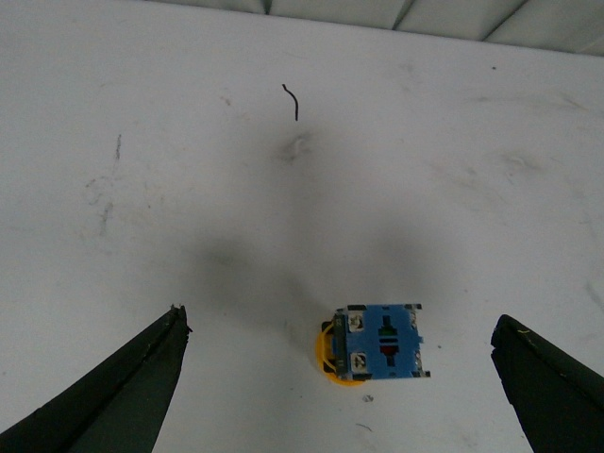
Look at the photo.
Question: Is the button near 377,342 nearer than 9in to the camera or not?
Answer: Yes

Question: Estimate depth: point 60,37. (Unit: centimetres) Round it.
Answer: 28cm

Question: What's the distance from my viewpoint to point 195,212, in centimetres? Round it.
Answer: 24cm

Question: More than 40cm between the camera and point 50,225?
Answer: No

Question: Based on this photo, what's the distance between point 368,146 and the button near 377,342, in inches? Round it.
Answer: 7in

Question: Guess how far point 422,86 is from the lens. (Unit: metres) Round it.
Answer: 0.31m

